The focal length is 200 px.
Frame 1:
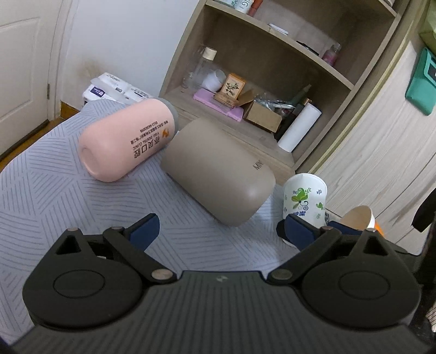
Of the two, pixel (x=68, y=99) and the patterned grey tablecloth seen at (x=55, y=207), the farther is pixel (x=68, y=99).
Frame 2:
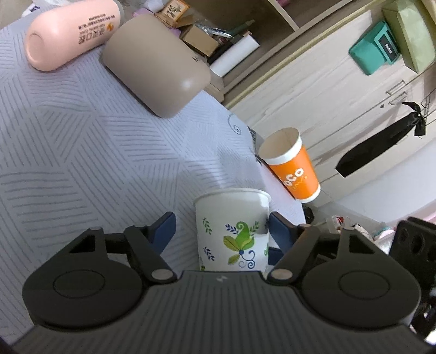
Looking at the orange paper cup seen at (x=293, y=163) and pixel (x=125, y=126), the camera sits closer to pixel (x=125, y=126).
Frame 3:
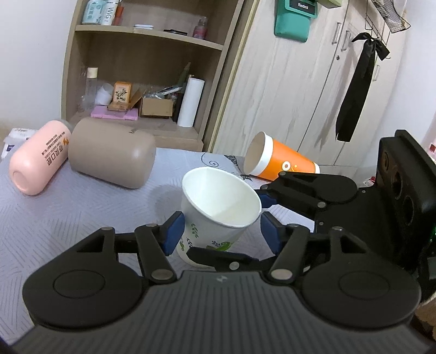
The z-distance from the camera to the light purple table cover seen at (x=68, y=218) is 17 centimeters.
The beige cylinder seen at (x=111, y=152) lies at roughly 21 centimeters from the camera.
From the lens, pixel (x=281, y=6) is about 44 centimeters away.
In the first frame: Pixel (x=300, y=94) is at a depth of 71 centimeters.
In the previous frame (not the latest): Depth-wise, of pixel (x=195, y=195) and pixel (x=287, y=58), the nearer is pixel (x=195, y=195).
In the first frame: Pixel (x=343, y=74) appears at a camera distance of 52 centimeters.
